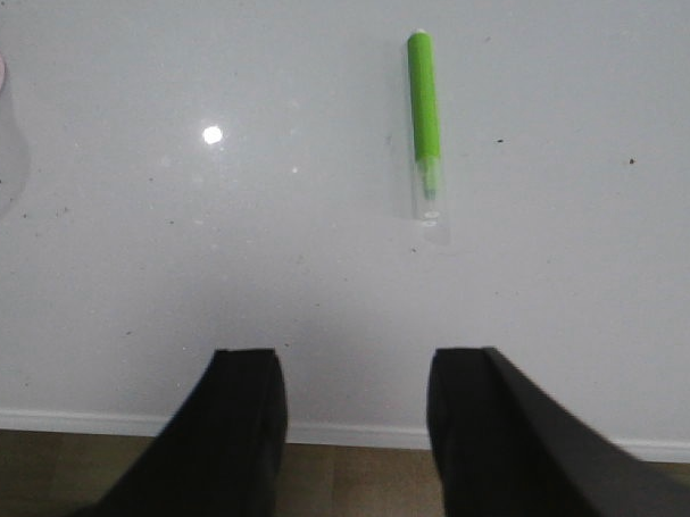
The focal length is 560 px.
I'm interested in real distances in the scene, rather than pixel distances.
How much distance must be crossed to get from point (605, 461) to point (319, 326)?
0.247 m

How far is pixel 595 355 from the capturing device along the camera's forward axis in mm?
313

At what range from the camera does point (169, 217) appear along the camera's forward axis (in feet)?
1.106

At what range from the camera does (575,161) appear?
13.77 inches

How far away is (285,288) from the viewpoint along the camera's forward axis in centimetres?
32.4

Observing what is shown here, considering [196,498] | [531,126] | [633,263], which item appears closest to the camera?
[196,498]

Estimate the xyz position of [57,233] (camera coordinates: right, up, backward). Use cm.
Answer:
(-17.1, 1.5, -33.4)

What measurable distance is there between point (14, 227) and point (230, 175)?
13.0 centimetres

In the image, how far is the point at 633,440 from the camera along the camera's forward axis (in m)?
0.299

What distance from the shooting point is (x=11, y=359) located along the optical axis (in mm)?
311

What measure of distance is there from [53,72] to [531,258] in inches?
12.95

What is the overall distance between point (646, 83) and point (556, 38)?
0.066 m

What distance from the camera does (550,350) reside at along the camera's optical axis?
0.313m

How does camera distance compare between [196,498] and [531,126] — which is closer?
[196,498]

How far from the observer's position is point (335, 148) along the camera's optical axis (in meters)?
0.352

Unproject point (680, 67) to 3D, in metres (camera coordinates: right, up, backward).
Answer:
(0.224, 0.127, -0.373)

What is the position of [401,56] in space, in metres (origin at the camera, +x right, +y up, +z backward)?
(0.038, 0.137, -0.375)

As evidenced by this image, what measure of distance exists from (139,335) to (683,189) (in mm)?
334

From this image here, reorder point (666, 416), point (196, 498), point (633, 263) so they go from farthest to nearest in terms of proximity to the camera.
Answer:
point (633, 263)
point (666, 416)
point (196, 498)

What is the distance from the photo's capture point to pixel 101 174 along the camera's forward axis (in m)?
0.346

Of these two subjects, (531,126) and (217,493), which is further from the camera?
(531,126)

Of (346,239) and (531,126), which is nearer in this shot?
(346,239)
